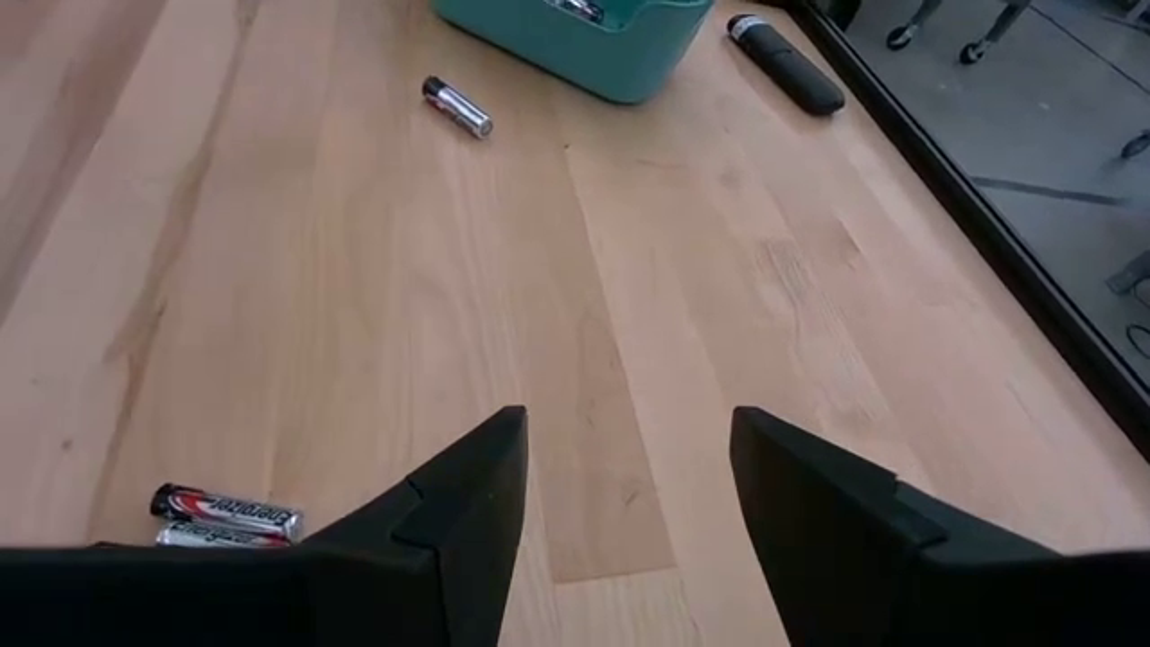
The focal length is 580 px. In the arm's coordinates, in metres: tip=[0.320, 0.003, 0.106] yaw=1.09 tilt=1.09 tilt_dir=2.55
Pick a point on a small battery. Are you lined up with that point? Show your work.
Small battery: at (444, 97)
Where the gripper would land, going straight down: (535, 604)
Gap right in the picture ≈ -0.072 m
Gap up in the picture ≈ 0.269 m
Picture right, in the arm's axes = (cos(yaw), sin(yaw)) = (cos(1.09), sin(1.09)) = (0.462, 0.887)
Picture up, in the arm's axes = (-sin(yaw), cos(yaw)) = (-0.887, 0.462)
Move = gap right · picture right + gap up · picture up = -0.072 · (0.462, 0.887) + 0.269 · (-0.887, 0.462) = (-0.272, 0.060) m
Target = tip + move = (0.320, 0.003) + (-0.272, 0.060) = (0.048, 0.063) m
Distance to move = √((-0.272)² + 0.060²) = 0.279 m
Lined up (within 0.02 m)? 0.279 ≥ 0.02, so no
